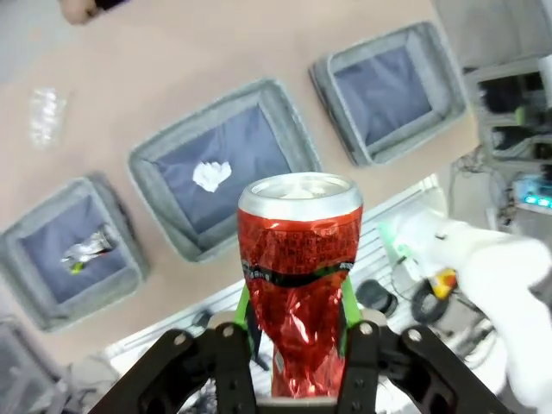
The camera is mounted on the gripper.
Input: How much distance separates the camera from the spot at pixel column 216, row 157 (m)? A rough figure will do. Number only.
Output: 0.55
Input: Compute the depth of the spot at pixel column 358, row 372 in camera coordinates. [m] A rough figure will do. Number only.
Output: 0.08
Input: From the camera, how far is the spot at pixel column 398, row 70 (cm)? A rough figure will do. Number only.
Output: 59
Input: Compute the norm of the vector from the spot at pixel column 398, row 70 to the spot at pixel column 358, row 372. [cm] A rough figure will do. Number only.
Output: 66
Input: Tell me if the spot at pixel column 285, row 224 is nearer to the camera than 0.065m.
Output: no
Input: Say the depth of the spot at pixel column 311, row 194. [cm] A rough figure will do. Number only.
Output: 12
